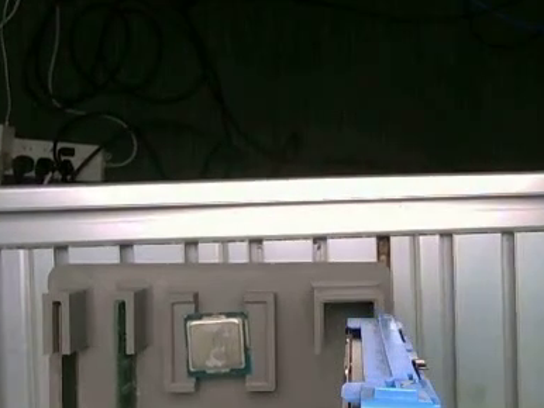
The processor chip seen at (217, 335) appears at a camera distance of 33 cm.
